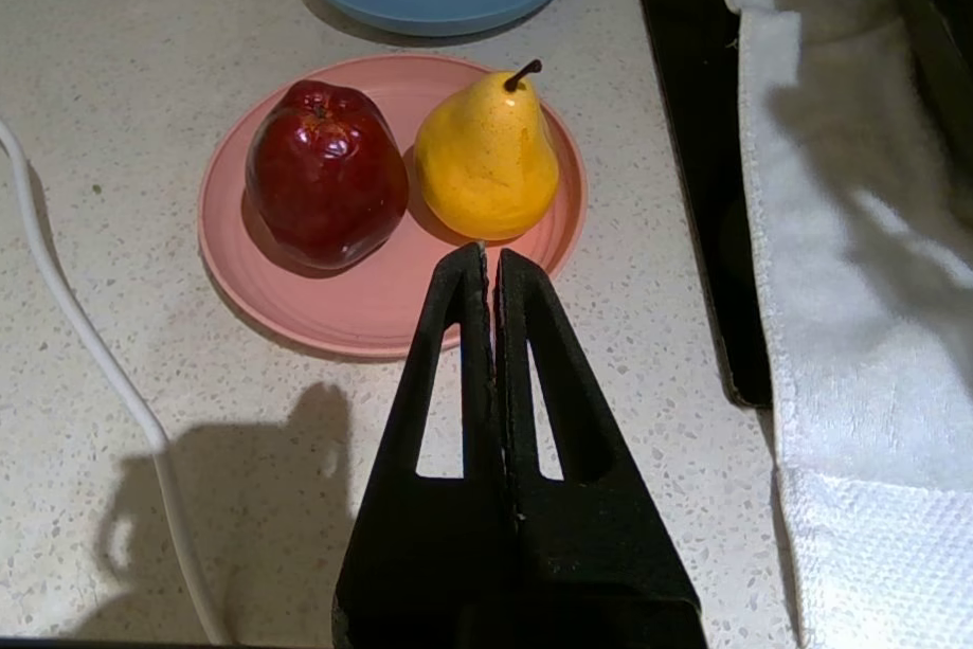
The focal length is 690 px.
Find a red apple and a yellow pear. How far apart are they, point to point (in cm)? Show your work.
Red apple: pixel (323, 175), depth ≈ 28.2 cm
Yellow pear: pixel (487, 158), depth ≈ 29.7 cm
Difference across the image ≈ 7.0 cm
Depth difference = 29.7 - 28.2 = 1.5 cm
Total distance = sqrt(difference across the image^2 + depth difference^2) = sqrt(7.0^2 + 1.5^2) = 7.2 cm
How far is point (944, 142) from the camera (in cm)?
35.8
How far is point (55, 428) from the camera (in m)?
0.31
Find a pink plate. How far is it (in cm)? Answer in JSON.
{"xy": [371, 304], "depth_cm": 32.9}
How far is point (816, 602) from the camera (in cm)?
25.4
